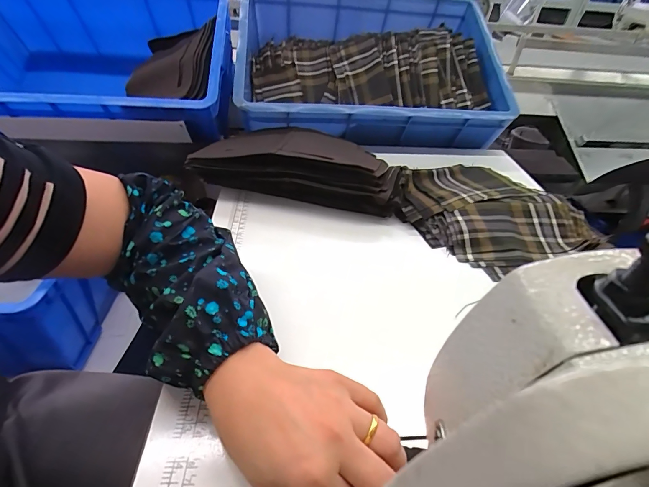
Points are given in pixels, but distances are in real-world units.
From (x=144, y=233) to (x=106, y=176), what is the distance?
0.069 metres

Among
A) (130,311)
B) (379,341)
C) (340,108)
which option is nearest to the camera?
(379,341)

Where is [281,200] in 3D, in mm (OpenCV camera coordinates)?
(-64, -64, 492)

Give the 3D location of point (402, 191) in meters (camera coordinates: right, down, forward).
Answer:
(0.111, -0.073, 0.471)

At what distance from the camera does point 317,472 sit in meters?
0.187

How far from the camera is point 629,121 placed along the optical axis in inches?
46.97

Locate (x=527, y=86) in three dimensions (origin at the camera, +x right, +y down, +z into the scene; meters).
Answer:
(0.652, -0.505, 1.069)

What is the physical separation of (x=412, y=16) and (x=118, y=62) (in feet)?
2.213

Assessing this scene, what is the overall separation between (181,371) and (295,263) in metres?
0.239

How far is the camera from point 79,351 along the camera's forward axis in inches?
24.38

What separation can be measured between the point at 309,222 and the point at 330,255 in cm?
5.6

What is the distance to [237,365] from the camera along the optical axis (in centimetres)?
23.3

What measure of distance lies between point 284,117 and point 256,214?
217 millimetres

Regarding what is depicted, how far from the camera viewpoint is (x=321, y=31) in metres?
0.758

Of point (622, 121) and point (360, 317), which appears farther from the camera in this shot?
point (622, 121)

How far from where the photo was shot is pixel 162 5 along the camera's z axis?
0.670 meters

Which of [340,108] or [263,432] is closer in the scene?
[263,432]

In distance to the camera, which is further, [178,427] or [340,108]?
[340,108]

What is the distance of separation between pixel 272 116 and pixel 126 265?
376mm

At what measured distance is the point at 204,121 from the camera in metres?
0.574

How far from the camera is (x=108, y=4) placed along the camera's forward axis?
0.673 m

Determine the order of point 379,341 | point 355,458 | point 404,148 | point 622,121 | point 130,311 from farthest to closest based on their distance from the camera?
point 622,121 → point 130,311 → point 404,148 → point 379,341 → point 355,458

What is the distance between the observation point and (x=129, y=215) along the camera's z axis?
309mm
